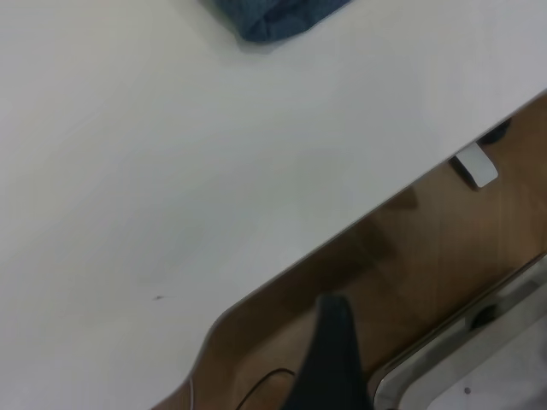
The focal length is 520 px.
Under 23 cm from the camera, point (x=391, y=166)?
Options: Yes | No
No
Depth of point (x=367, y=150) from the viewer?
Options: 24.3 cm | 13.7 cm | 7.8 cm | 43.0 cm
43.0 cm
How far does point (x=38, y=347) sit from point (x=367, y=150)?
Options: 20.2 cm | 28.7 cm | 14.2 cm | 10.0 cm
28.7 cm
Is point (x=38, y=347) farther from the camera than point (x=373, y=59), or is it the other way around?
Options: point (x=373, y=59) | point (x=38, y=347)
point (x=373, y=59)
Which has the larger depth value, point (x=500, y=340) or point (x=109, y=356)?
Options: point (x=500, y=340) | point (x=109, y=356)
point (x=500, y=340)
Estimate the distance from the camera to point (x=389, y=281).
Options: 284.8 cm | 133.5 cm
133.5 cm
